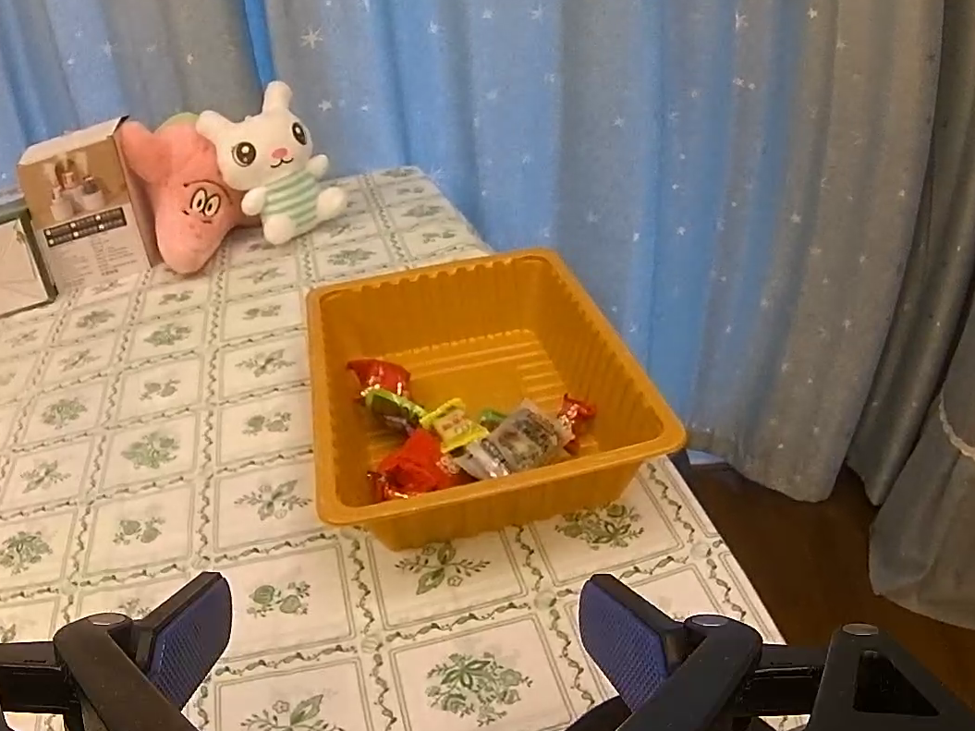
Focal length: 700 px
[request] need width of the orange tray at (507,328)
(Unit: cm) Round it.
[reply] 21 centimeters
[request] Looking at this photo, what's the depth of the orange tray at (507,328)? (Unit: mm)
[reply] 597 millimeters
